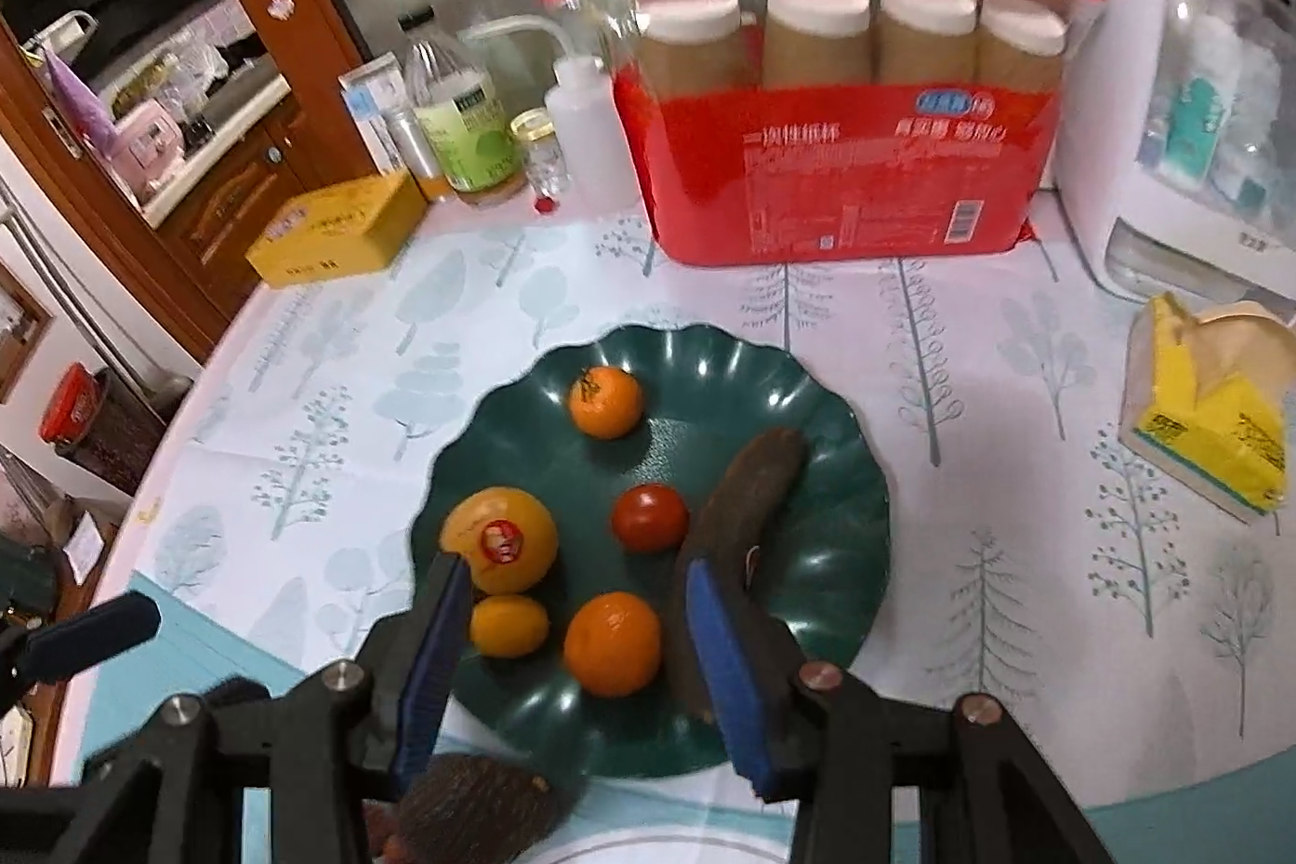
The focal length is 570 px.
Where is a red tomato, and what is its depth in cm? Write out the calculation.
Position in the image: (651, 518)
Edge pixels: (610, 521), (687, 514)
Size in pixels = √((687 − 610)² + (521 − 514)²) = 77 px
True size ≈ 3.7 cm
Depth = focal length × true size / size in pixels = 570 × 3.7 / 77 = 27.4 cm
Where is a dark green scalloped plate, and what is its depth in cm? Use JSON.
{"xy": [713, 392], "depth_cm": 30.7}
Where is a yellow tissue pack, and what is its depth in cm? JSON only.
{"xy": [346, 229], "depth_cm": 46.7}
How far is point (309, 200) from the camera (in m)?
0.54
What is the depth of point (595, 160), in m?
0.41
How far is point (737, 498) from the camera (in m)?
0.24
